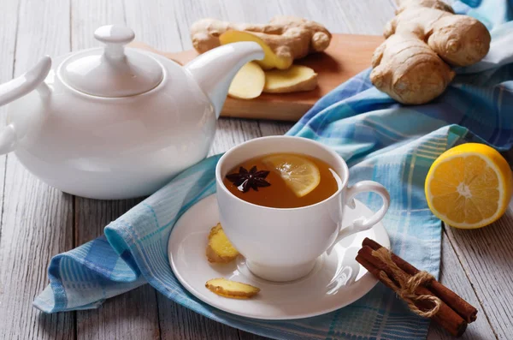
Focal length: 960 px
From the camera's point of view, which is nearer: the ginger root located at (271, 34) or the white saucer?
the white saucer
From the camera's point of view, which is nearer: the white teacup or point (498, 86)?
the white teacup
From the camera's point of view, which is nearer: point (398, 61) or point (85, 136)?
point (85, 136)
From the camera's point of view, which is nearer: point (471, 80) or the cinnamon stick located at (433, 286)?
the cinnamon stick located at (433, 286)
